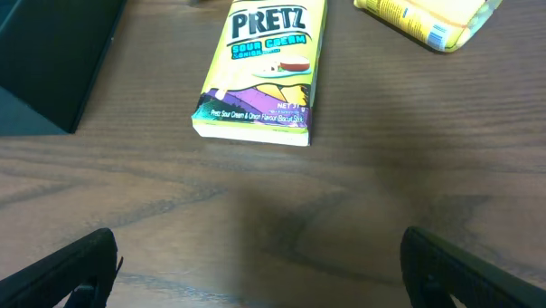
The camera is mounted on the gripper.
Prompt: Horizontally in the frame, is the hand to the right or left of the yellow packet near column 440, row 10?
Response: Left.

Prompt: Direction check: does moving the yellow pack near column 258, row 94 to the yellow packet mean going left or right in the image?
Response: Right.

